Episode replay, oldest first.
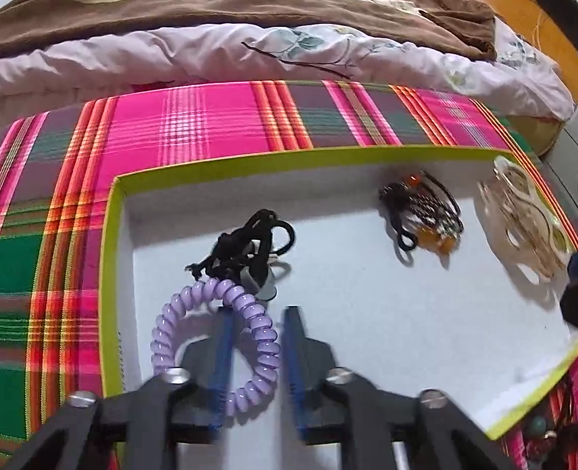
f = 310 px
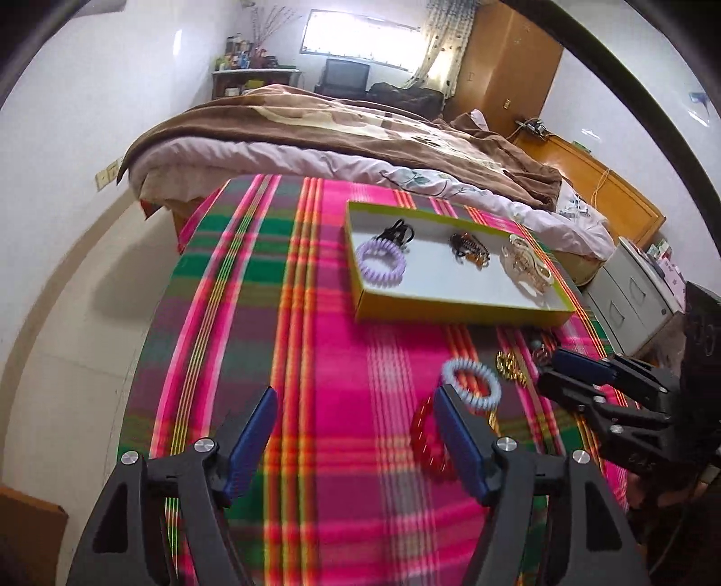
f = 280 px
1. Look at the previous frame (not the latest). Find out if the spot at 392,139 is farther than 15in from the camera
No.
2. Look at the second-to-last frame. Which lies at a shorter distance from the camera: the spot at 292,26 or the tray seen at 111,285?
tray seen at 111,285
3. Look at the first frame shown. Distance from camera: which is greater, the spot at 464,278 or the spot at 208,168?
spot at 464,278
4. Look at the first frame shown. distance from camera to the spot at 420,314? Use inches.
5.8
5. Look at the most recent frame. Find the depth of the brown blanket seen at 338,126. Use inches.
33.6
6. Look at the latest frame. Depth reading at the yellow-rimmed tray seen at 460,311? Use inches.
9.1
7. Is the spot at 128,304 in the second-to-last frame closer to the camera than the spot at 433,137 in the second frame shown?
Yes.
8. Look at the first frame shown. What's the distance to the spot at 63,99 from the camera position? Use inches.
15.3
